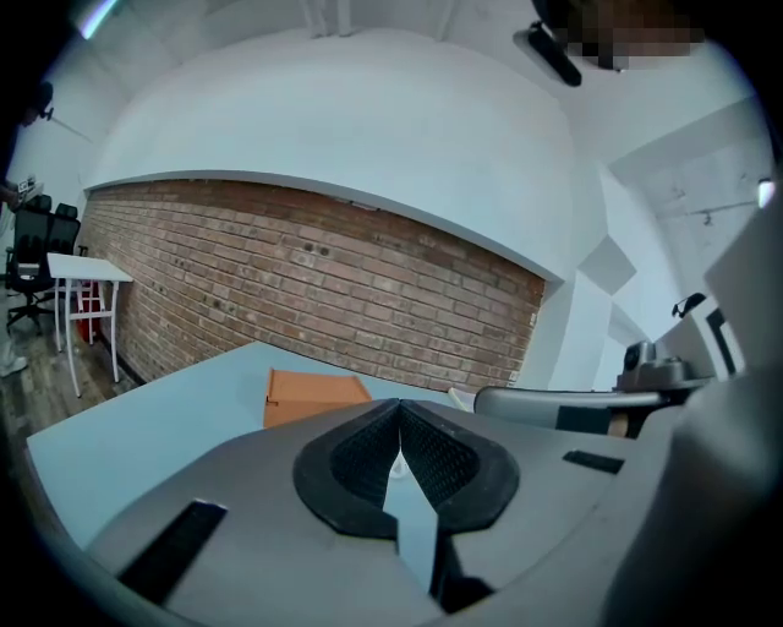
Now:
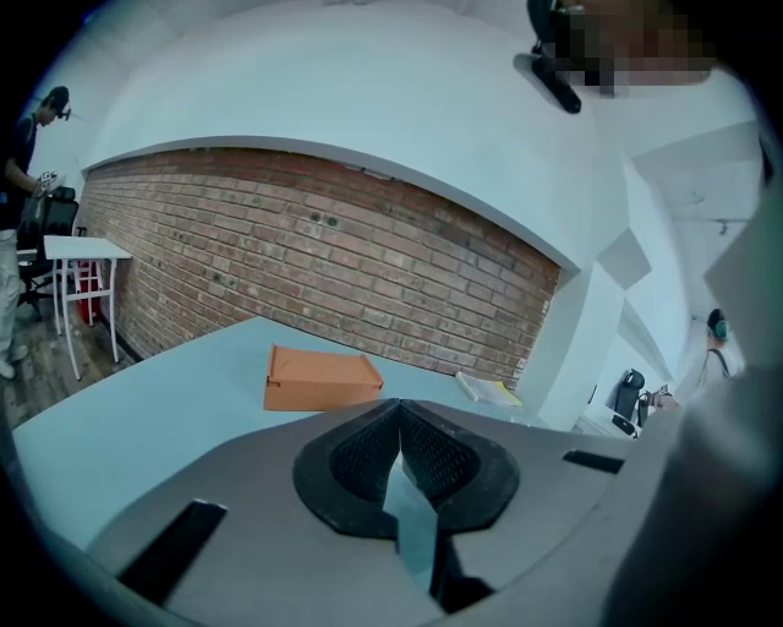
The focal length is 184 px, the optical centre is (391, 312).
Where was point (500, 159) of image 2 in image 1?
[478, 184]
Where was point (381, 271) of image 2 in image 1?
[371, 296]
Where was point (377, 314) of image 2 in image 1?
[369, 336]
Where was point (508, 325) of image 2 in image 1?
[496, 339]
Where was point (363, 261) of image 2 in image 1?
[355, 287]
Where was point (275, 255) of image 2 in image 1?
[272, 283]
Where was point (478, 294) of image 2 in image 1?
[465, 312]
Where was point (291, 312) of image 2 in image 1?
[288, 337]
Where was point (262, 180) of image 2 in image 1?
[258, 213]
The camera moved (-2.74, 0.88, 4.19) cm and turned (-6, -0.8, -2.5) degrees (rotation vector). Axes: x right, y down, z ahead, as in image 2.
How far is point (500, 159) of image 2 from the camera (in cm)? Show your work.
Same point in image 1: (478, 184)
Lens distortion: too large to triangulate
Estimated depth ≈ 48.9 cm
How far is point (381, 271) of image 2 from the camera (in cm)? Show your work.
Same point in image 1: (371, 296)
Lens distortion: small
Without the rotation = (371, 296) rotated by (6, 0.8, 2.5) degrees = (374, 276)
Shift in x = 374 - 381 = -7 px, too small to triangulate
Estimated depth ≈ 66.4 cm
